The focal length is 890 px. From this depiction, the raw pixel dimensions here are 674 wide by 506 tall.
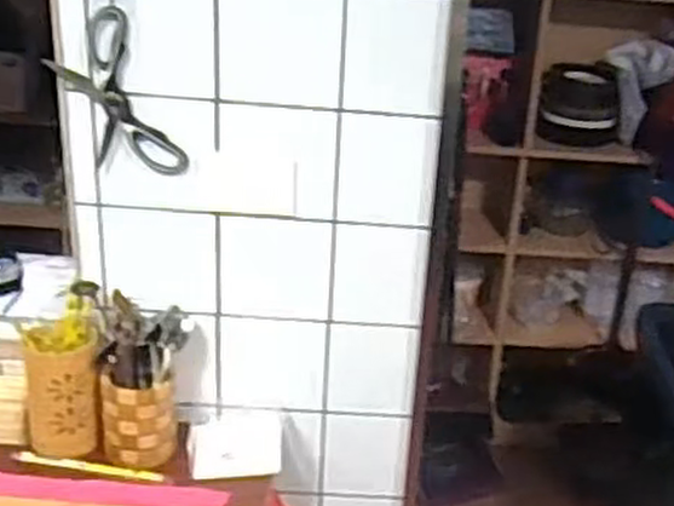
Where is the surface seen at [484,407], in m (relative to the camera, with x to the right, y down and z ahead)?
(0.427, 0.444, 2.559)

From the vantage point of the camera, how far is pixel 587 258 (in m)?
2.492

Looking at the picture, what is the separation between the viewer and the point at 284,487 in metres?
1.359

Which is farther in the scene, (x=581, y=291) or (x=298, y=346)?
(x=581, y=291)

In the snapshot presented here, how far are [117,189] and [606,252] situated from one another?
1.656 meters

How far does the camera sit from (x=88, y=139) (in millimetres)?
1130

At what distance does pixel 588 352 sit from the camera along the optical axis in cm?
249.2

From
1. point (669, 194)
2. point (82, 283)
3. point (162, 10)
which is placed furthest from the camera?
point (669, 194)

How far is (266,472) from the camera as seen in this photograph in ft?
4.096

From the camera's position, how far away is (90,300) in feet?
3.952

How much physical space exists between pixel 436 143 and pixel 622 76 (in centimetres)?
127.6

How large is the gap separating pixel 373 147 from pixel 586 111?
51.03 inches

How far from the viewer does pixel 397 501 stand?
1364 mm

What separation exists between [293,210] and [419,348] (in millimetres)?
261

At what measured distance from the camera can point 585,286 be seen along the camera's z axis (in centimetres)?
251.5

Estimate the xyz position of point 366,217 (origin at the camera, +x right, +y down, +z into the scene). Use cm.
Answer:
(3.8, -4.6, 115.4)

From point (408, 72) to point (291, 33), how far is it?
146 millimetres

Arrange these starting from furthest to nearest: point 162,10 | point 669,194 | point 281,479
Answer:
point 669,194 → point 281,479 → point 162,10

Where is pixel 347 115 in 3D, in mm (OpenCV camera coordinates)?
(14, -170, 1103)

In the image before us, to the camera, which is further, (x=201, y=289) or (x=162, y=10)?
(x=201, y=289)

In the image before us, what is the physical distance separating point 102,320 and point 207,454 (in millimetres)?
229

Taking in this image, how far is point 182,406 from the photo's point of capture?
1233mm
